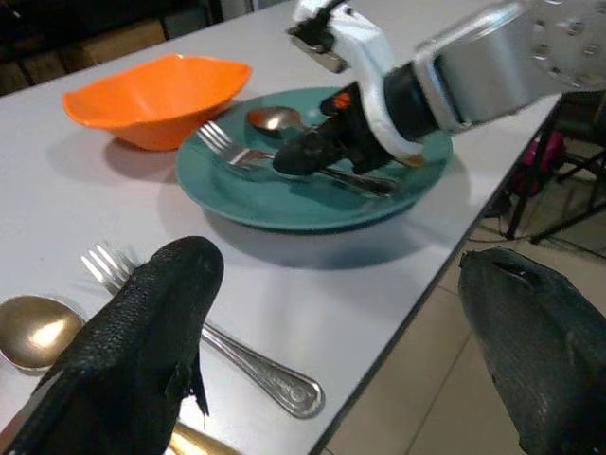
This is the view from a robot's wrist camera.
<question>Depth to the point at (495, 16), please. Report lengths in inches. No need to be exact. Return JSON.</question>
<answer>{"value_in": 7}</answer>
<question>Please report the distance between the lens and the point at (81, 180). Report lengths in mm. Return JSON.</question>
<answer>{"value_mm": 376}</answer>
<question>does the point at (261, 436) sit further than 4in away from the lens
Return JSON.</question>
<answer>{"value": true}</answer>
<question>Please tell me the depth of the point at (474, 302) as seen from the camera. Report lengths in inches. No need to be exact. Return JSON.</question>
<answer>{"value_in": 4}</answer>
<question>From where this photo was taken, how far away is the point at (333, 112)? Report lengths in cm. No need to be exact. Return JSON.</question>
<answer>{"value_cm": 25}</answer>
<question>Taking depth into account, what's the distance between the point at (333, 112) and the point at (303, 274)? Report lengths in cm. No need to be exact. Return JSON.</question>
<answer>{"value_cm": 11}</answer>
